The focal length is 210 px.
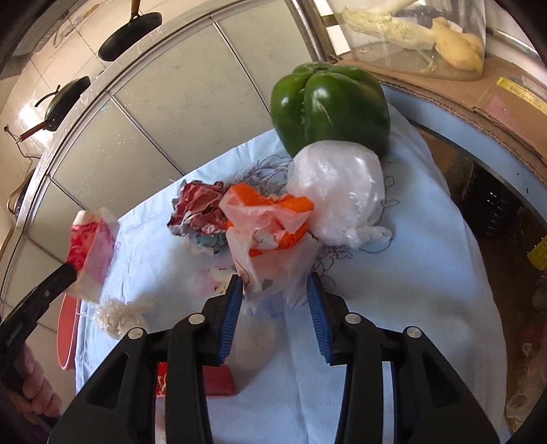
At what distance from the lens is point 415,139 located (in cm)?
14.5

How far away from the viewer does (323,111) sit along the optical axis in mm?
103

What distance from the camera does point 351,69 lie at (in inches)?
3.99

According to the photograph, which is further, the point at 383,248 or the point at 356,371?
the point at 383,248

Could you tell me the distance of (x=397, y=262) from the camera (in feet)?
0.356

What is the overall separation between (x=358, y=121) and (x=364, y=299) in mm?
102

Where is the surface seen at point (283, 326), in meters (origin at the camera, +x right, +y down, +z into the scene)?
(0.006, 0.063, 0.120)

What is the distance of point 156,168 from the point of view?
0.650 meters

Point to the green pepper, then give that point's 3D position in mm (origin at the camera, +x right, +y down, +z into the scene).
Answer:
(330, 106), at (31, -65, 99)

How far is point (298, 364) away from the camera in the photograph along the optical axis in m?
0.102

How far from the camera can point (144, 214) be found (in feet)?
0.850

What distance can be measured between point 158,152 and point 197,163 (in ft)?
0.513

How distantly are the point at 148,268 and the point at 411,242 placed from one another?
0.813ft

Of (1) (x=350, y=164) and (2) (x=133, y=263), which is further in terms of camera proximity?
(2) (x=133, y=263)

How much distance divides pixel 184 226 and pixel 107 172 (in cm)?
68.9

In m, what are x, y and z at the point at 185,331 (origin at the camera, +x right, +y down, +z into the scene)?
(-0.033, 0.040, 0.067)

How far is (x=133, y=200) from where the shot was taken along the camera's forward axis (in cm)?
67.5

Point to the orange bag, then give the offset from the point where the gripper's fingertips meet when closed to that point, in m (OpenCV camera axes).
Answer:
(270,222), offset (-0.003, -0.038, -0.027)

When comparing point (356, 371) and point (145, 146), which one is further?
point (145, 146)
